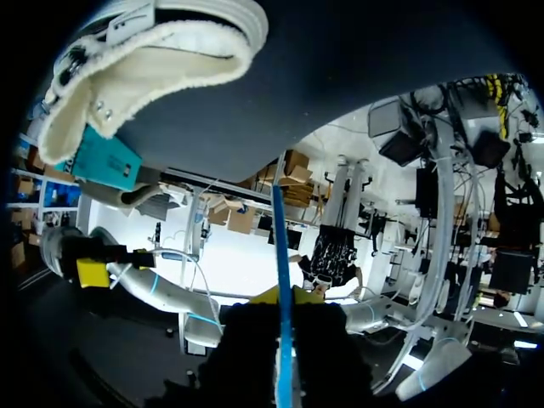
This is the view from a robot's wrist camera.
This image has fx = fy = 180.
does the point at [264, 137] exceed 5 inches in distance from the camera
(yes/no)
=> yes
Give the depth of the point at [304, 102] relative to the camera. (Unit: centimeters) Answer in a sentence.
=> In camera coordinates, the point at [304, 102] has a depth of 17.4 centimeters.
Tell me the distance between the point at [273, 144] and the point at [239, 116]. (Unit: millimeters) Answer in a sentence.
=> The direct distance between the point at [273, 144] and the point at [239, 116] works out to 94 millimeters.
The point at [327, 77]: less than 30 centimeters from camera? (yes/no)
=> yes
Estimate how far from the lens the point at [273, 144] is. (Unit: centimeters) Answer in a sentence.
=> The camera is separated from the point at [273, 144] by 30.9 centimeters.
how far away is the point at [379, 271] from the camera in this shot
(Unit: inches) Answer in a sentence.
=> The point at [379, 271] lies at roughly 150.7 inches from the camera.
